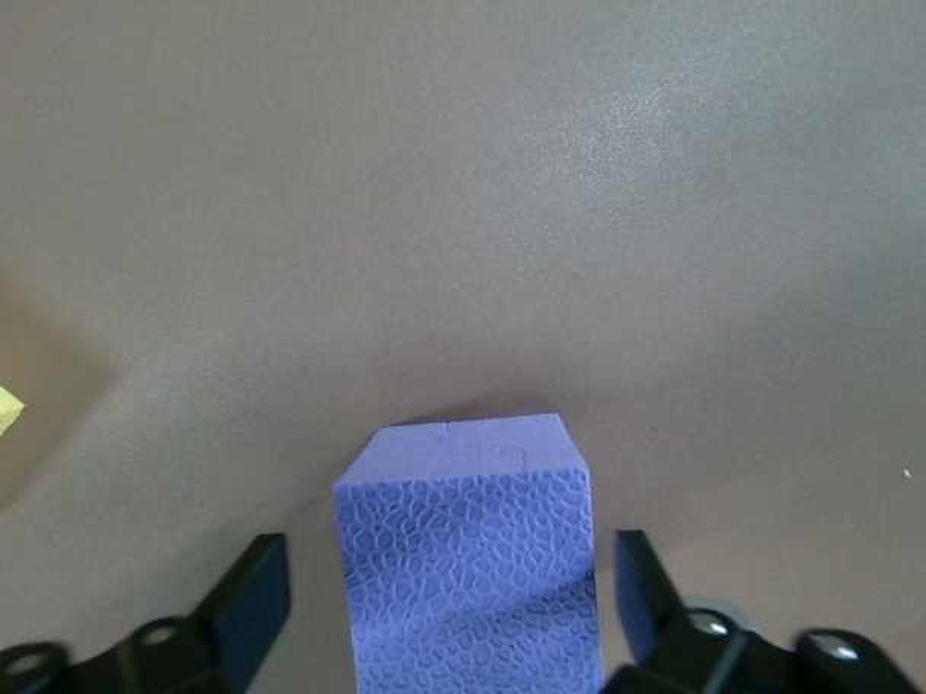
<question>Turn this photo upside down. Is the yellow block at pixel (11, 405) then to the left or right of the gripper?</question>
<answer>Right.</answer>
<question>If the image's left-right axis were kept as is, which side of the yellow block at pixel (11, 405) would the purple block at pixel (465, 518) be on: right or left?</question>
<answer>Right.</answer>
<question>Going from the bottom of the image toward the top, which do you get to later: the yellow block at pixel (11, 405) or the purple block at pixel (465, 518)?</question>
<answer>The yellow block.</answer>
